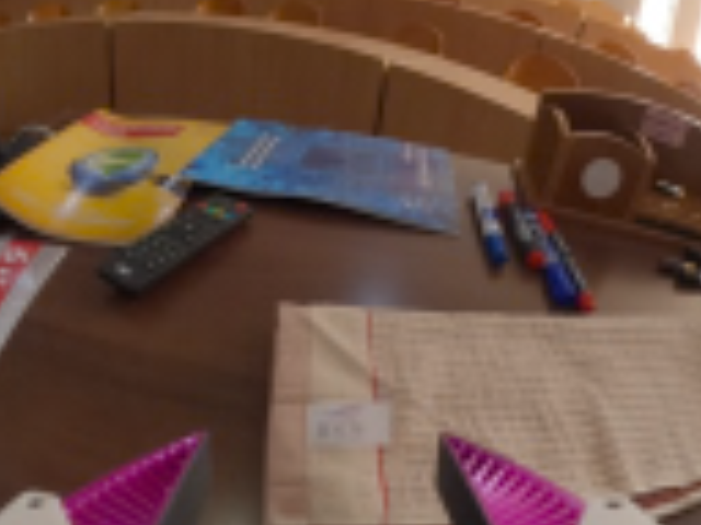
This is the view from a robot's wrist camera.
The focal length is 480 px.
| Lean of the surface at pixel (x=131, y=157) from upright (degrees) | 89 |
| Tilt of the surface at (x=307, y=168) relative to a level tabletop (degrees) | 4 |
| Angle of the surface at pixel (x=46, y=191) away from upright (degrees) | 66 |
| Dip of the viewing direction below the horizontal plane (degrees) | 37 |
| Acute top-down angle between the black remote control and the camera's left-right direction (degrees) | 63 |
